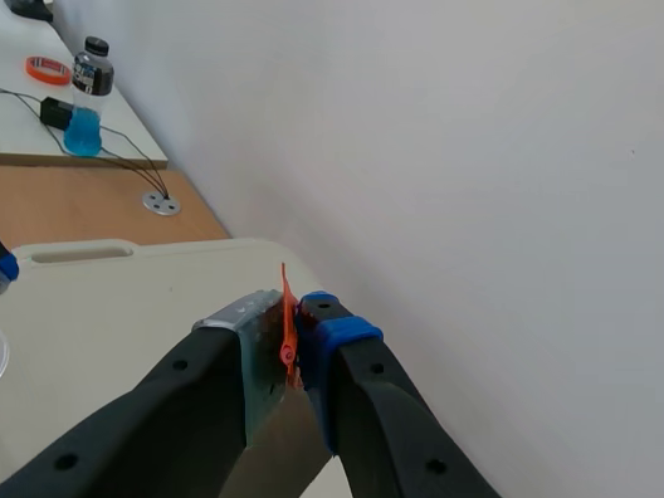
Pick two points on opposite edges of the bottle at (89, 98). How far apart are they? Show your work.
True size ≈ 22.4 cm
Edge pixels: (82, 155), (97, 38)
Size in the image = √((97 − 82)² + (155 − 38)²) = 118 px
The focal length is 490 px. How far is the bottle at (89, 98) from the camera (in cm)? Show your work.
Distance from the camera = focal length × true size ÷ size in the image = 490 × 22.4 ÷ 118 = 93.0 cm
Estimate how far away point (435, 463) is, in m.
0.067
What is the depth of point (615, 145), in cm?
51.7
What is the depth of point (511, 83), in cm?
57.7
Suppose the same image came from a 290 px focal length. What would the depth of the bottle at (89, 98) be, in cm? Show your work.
Distance from the camera = focal length × true size ÷ size in the image = 290 × 22.4 ÷ 118 = 55.1 cm
